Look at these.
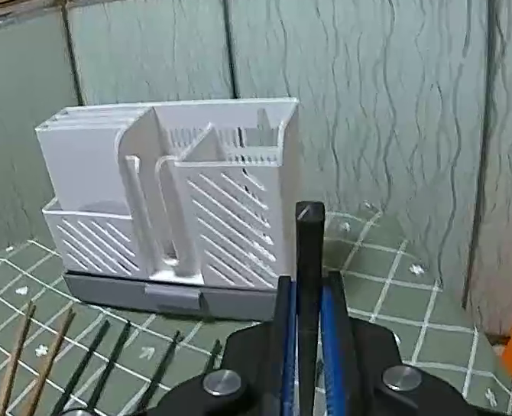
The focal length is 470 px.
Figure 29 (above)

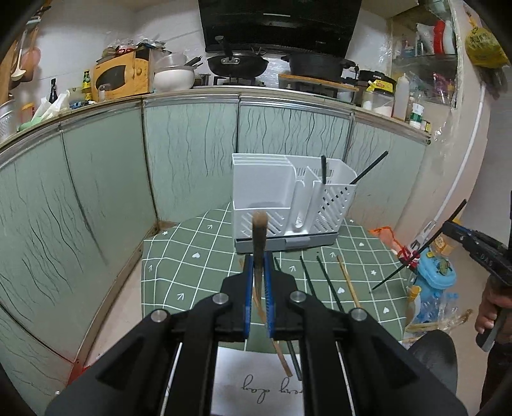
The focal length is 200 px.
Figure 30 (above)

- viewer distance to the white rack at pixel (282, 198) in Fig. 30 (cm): 36.0
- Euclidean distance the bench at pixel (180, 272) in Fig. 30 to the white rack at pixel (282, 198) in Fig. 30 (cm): 23.8
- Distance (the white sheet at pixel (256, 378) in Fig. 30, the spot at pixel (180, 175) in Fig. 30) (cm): 85.7
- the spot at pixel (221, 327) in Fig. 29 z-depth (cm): 42.6
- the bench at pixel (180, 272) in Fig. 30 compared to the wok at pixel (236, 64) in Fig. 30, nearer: bench
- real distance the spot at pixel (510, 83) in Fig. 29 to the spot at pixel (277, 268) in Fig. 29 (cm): 46.4
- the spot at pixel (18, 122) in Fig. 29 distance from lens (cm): 93.7
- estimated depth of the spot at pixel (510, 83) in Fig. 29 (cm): 59.3
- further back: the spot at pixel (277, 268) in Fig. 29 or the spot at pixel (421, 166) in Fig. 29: spot at pixel (421, 166) in Fig. 29
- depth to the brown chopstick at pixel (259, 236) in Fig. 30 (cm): 10.3
